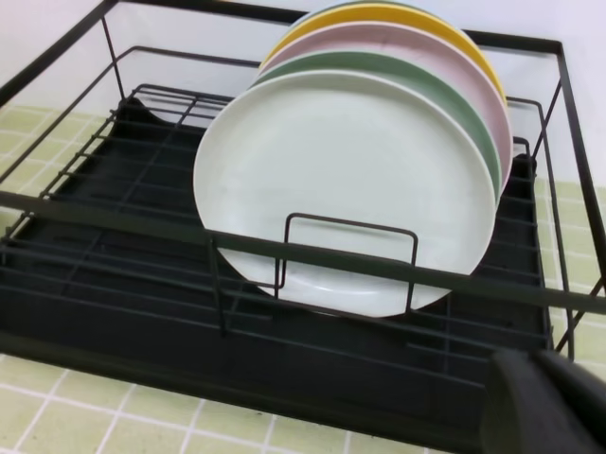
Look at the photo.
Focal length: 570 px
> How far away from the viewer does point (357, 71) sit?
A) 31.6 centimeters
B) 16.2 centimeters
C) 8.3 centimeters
A
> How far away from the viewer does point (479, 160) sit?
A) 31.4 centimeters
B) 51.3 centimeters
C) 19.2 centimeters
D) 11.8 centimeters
A
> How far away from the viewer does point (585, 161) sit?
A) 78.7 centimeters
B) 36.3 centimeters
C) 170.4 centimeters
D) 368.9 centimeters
B
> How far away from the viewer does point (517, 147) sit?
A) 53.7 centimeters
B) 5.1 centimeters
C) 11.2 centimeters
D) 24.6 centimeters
A
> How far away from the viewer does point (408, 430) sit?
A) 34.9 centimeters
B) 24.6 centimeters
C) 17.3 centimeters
A
